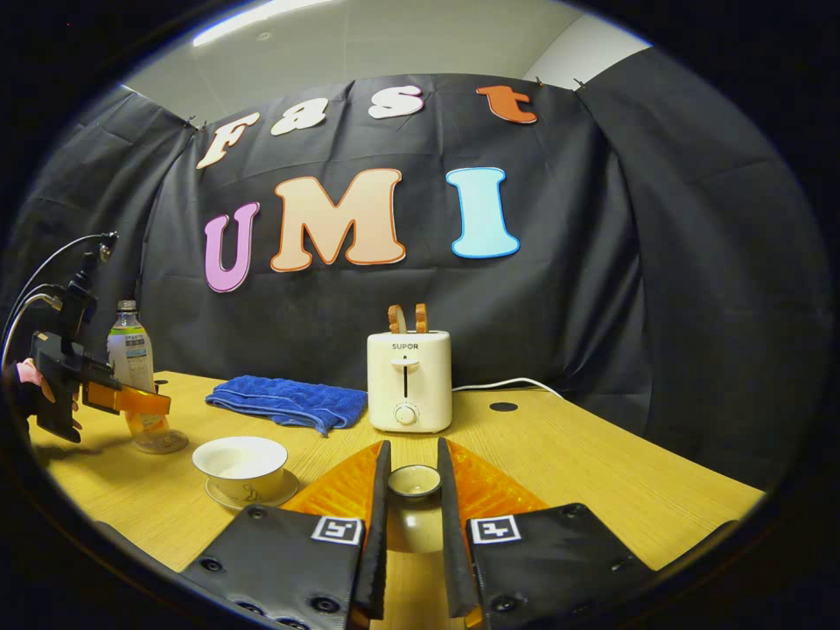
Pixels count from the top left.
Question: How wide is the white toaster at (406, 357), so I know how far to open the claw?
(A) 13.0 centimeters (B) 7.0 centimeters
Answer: A

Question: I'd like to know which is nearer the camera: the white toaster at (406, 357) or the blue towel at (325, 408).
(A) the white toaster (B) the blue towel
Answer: A

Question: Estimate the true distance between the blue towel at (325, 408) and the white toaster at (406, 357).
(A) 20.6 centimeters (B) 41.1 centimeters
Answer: A

